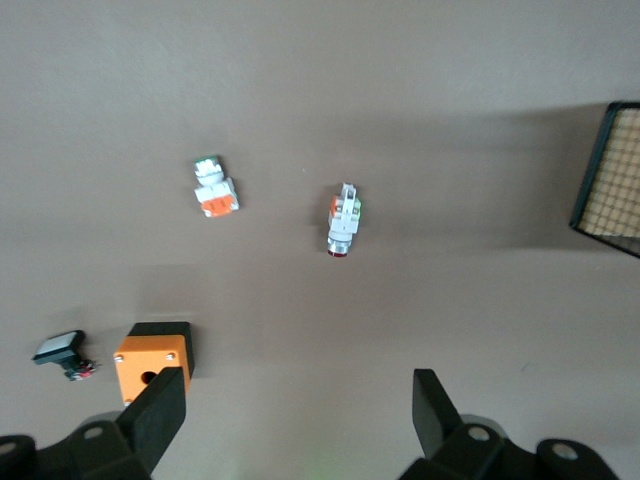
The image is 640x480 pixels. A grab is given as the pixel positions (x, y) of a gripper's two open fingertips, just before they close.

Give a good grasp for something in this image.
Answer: [[58, 328], [89, 381]]

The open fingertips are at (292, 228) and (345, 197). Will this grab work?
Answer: No

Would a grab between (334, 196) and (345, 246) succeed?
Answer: No

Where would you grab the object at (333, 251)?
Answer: [[319, 216], [362, 220]]

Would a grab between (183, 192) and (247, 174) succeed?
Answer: Yes

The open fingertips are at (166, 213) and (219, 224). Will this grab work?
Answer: No

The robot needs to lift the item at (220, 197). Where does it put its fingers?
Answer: [[191, 190], [240, 177]]

